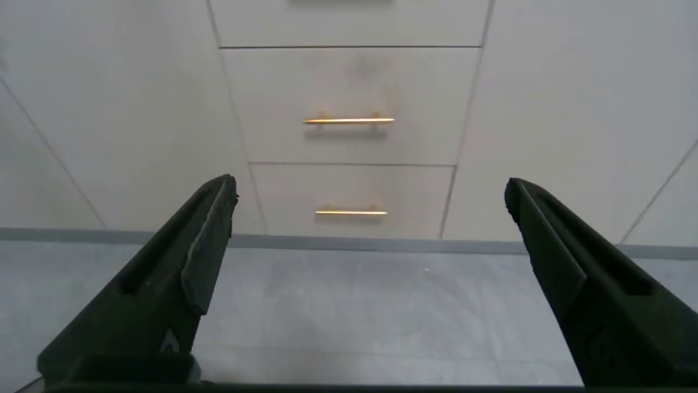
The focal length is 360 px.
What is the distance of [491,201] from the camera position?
0.769 metres

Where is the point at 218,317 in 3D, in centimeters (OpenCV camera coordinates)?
(-28.8, 26.9, 78.8)

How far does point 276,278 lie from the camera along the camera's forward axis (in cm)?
85.7

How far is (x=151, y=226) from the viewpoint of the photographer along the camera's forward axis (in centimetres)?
87.8

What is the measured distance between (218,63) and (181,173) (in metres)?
0.277

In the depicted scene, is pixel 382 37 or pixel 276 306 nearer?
pixel 382 37

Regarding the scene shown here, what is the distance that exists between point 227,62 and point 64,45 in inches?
10.26

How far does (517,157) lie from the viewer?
0.686 meters

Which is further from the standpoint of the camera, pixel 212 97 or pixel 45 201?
pixel 45 201

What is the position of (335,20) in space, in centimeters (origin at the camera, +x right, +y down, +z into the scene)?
(-1.9, -26.0, 52.2)

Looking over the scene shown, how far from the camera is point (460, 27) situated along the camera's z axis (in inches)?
20.68

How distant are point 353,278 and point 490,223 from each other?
343 millimetres

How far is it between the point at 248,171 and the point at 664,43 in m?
0.734

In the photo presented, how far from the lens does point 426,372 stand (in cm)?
67.9

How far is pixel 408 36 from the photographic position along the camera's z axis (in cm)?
53.5

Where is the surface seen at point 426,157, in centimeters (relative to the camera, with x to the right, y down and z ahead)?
(15.3, -7.5, 69.1)

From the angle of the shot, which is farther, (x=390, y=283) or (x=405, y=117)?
(x=390, y=283)

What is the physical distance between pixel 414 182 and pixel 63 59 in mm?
658

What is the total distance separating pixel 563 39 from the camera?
1.745ft

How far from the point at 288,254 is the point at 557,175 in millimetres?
638

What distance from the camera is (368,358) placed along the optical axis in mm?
702
